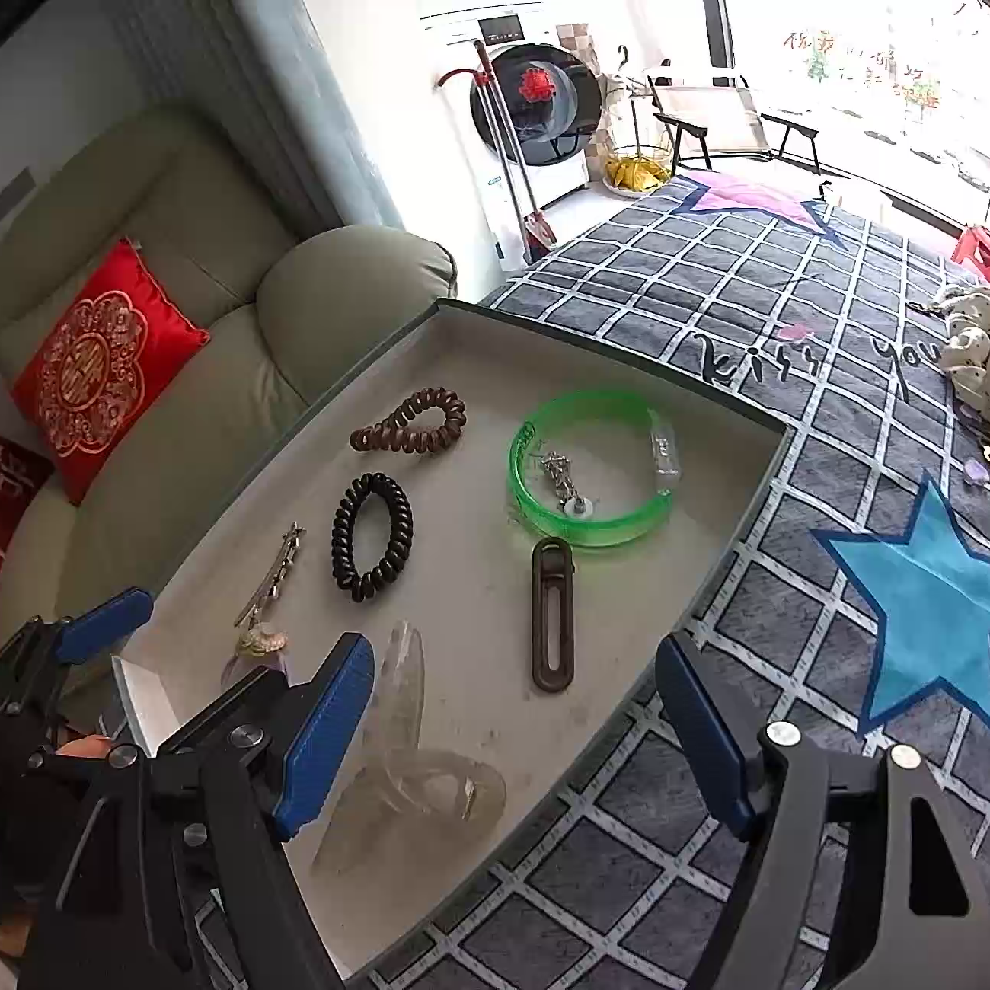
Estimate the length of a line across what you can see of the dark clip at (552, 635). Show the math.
True size ≈ 6.1 cm
Endpoints: (552, 537), (552, 692)
Size in the image = 692 - 537 = 155 px
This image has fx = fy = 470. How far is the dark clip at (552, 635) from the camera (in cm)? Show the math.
Depth = focal length × true size / size in the image = 470 × 6.1 / 155 = 18.5 cm
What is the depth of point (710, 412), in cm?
18.2
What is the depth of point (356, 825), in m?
0.150
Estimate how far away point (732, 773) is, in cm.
6.6
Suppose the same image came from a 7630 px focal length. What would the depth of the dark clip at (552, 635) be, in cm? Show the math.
Depth = focal length × true size / size in the image = 7630 × 6.1 / 155 = 300.3 cm
